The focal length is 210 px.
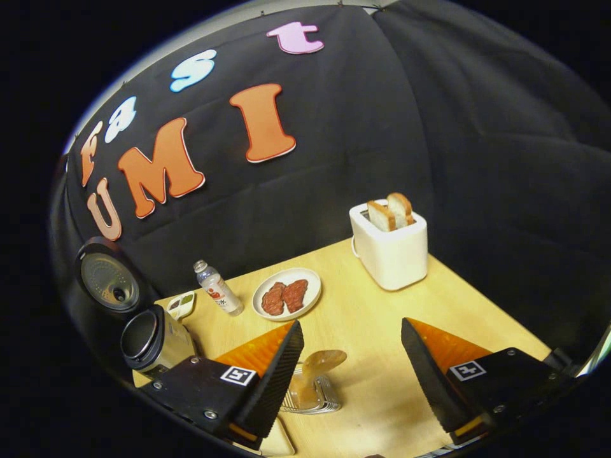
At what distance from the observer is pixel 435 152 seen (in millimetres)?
576

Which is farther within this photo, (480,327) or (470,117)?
(470,117)

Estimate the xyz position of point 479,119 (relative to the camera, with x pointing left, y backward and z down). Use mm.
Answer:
(-482, -341, -387)

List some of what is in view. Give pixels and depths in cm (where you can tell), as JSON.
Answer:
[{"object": "small bottle", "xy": [217, 296], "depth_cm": 47.6}, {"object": "little sauce dish", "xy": [182, 304], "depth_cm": 63.6}, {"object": "rice cooker", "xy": [154, 340]}, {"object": "white toaster", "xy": [391, 249], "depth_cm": 34.8}, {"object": "wooden spoon", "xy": [323, 362]}, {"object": "wooden table", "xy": [485, 318], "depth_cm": 22.0}]

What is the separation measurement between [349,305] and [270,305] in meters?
0.20

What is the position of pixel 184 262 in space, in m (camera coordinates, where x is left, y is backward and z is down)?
(0.500, -0.706, 0.143)

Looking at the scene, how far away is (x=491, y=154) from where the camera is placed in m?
0.36

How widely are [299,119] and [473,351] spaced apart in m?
0.69

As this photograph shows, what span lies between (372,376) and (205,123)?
84.4cm

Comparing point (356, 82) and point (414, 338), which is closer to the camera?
point (414, 338)

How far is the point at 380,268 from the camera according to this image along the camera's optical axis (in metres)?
0.39

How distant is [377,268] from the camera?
1.308 feet

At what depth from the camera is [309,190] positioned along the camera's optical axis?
65.8cm

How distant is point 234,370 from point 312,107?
2.302 feet

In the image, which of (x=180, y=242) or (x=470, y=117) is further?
(x=180, y=242)

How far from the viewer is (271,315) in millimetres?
458

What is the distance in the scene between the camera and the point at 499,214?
406mm

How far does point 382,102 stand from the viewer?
21.16 inches
